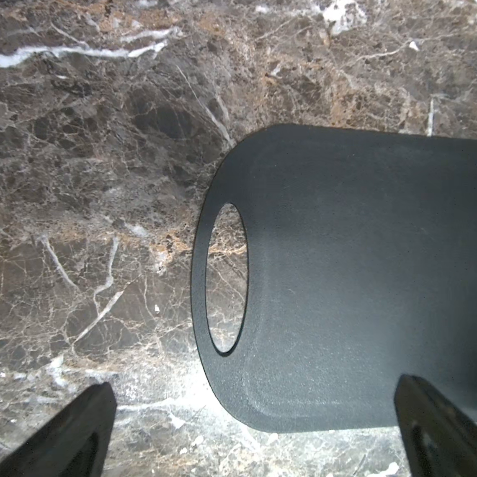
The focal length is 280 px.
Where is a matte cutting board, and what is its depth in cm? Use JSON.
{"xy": [383, 221], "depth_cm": 21.6}
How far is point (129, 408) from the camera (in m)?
0.196
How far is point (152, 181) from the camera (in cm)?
19.5
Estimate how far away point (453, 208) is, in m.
0.224
